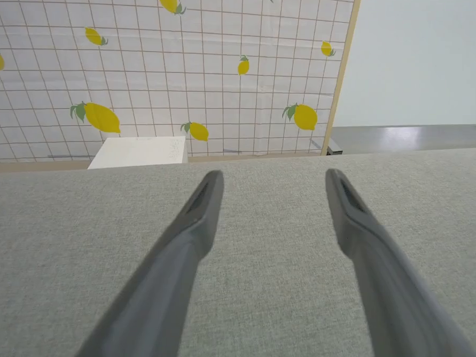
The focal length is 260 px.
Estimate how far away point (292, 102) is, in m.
0.82
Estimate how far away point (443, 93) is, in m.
1.12
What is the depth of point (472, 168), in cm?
35.0
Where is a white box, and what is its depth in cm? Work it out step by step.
Location: (124, 151)
Edges: (97, 153), (185, 147)
Apparent size = sqrt((185 - 97)^2 + (153 - 147)^2) = 88 px
True size ≈ 23.4 cm
Depth = focal length * true size / apparent size = 260 * 23.4 / 88 = 69.1 cm
